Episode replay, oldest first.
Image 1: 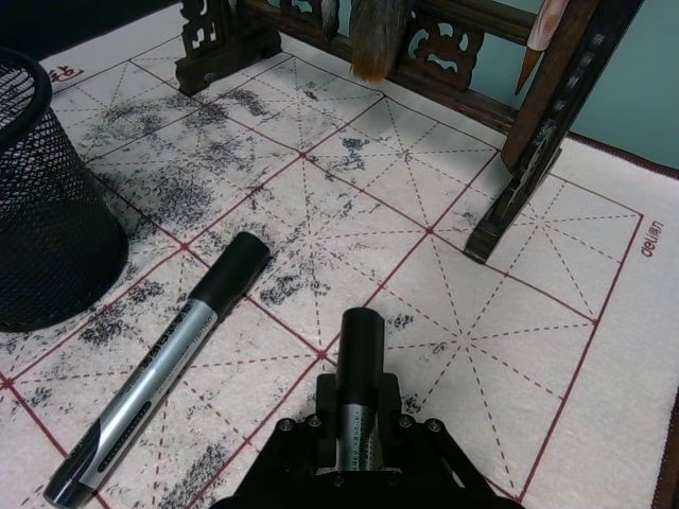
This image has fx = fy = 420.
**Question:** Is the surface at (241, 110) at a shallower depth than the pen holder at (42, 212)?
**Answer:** No

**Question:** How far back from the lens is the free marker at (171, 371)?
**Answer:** 18.1 cm

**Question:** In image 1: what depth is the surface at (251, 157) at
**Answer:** 28.1 cm

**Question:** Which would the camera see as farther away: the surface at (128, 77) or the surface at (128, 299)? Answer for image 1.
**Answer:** The surface at (128, 77)

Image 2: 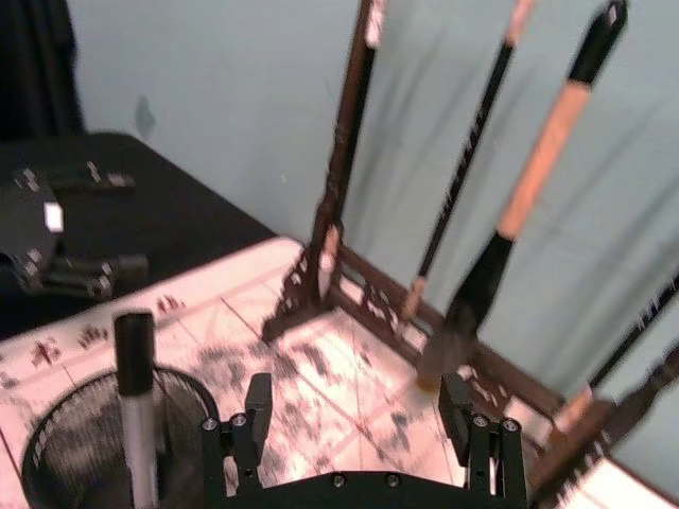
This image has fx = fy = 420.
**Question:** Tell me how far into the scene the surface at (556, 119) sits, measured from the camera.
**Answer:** 19.7 cm

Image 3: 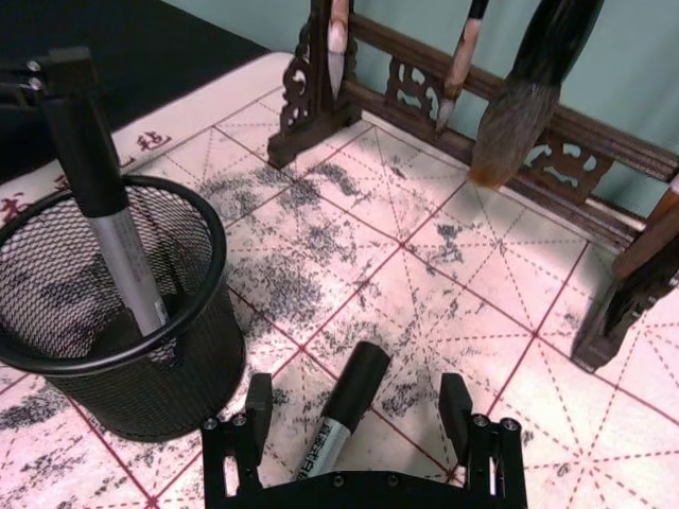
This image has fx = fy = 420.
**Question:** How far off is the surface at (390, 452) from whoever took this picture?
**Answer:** 20.7 cm

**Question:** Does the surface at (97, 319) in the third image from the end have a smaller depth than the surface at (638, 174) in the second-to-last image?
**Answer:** Yes

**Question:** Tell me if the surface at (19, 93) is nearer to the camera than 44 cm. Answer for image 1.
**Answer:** Yes

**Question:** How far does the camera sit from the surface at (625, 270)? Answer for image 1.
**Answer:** 23.4 cm

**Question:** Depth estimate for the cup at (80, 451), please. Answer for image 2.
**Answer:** 28.4 cm

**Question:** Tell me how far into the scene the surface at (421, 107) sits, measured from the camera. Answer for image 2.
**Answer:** 37.9 cm

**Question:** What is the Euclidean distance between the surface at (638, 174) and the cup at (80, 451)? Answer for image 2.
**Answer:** 43.4 cm

